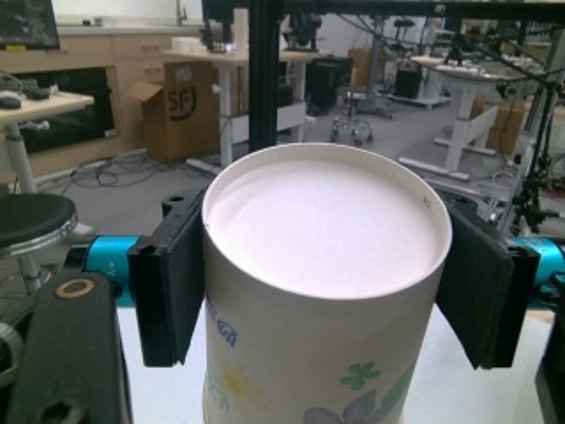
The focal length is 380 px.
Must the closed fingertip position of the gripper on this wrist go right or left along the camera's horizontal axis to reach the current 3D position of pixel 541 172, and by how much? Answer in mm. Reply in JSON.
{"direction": "right", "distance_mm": 1175}

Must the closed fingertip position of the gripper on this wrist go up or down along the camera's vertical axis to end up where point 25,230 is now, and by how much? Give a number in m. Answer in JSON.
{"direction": "down", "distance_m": 0.042}

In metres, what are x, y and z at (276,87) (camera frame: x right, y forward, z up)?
(-0.023, 1.415, 0.459)

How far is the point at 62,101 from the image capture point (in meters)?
1.414

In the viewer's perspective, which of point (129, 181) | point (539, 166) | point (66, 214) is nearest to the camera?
point (66, 214)

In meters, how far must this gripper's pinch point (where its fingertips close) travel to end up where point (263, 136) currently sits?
1.379

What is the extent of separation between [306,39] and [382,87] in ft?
6.060

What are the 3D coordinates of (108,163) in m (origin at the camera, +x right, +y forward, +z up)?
(-1.179, 2.588, 0.329)

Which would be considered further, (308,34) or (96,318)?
(308,34)

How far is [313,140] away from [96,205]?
1.708 m

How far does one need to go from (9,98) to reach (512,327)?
5.327 feet

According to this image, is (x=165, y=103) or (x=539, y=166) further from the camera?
(x=165, y=103)

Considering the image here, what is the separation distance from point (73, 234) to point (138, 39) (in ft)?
5.012

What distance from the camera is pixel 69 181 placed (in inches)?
90.16

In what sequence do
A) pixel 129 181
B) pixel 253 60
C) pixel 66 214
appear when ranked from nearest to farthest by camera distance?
pixel 66 214, pixel 253 60, pixel 129 181

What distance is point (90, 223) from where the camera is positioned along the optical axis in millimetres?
1867

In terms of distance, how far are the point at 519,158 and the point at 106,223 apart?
9.568 feet

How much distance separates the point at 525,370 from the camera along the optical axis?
404mm

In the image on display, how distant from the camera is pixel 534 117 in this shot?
1.608m

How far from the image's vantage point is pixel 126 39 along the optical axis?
250.1 cm

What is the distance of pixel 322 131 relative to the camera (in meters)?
3.307

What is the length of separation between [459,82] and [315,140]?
5.647 ft

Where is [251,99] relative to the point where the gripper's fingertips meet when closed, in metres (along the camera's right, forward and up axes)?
(-0.123, 1.302, 0.421)

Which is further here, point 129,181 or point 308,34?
point 308,34

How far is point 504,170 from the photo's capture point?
270.6 centimetres

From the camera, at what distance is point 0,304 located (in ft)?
4.165

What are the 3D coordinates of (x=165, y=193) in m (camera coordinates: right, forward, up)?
(-0.673, 2.197, 0.106)
